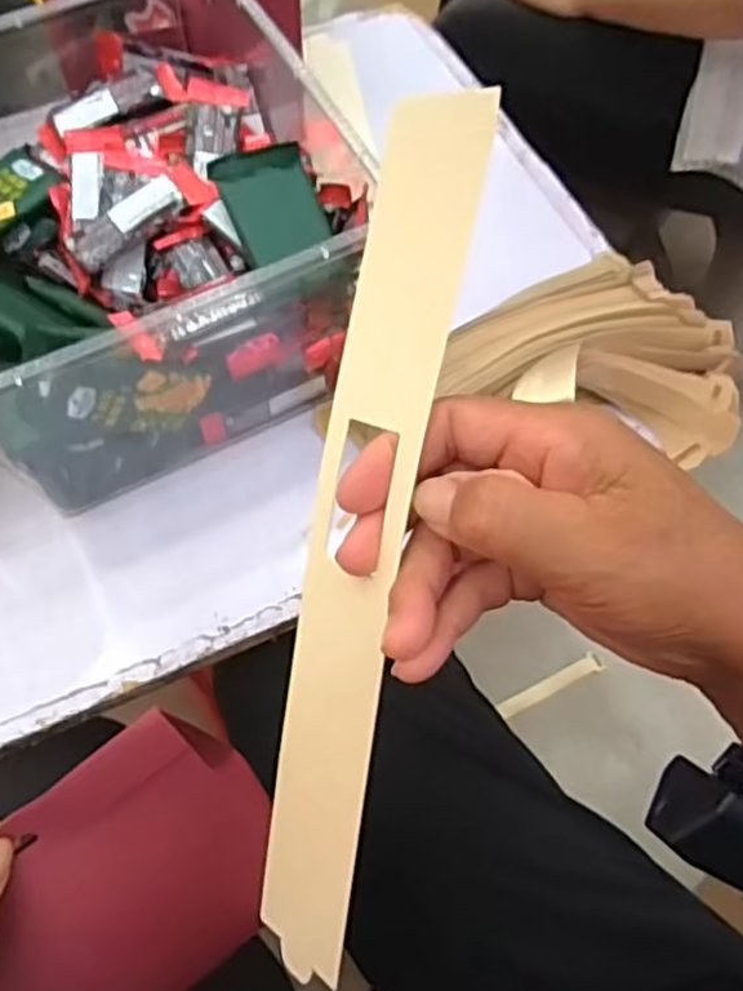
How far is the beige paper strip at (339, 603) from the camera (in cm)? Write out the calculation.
Edges: (452, 93), (288, 973)
Real size ≈ 33.1 cm
Apparent size = √((452 - 288)² + (973 - 93)²) = 895 px
Focal length ≈ 790 px
Depth = focal length × real size / apparent size = 790 × 33.1 / 895 = 29.2 cm
